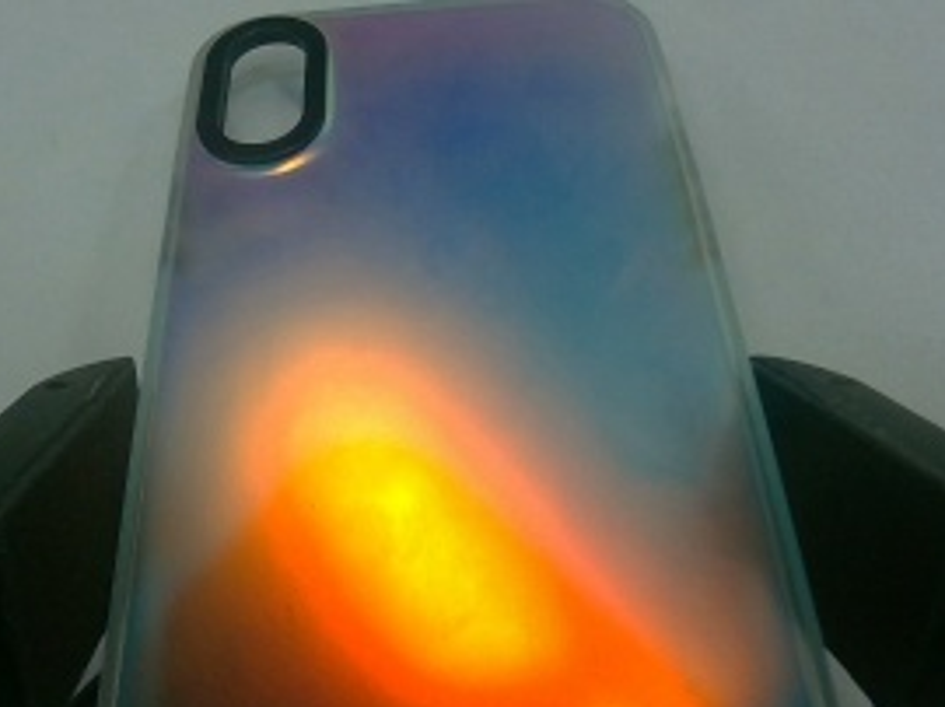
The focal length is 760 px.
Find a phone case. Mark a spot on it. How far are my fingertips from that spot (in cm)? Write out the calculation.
Where the fingertips would meet: pixel (444, 464), depth ≈ 11.2 cm
Phone case: pixel (463, 635), depth ≈ 6.8 cm
Ahead = object depth − fingertip depth = 6.8 − 11.2 = -4.4 cm
Right of the fingertips ≈ -0.2 cm
Down from the fingertips ≈ 1.3 cm
Distance = √(ahead² + right² + down²) = √((-4.4)² + (-0.2)² + 1.3²) = 4.6 cm
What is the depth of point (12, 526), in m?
0.066
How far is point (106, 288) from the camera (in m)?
0.120
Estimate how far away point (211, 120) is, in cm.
10.1
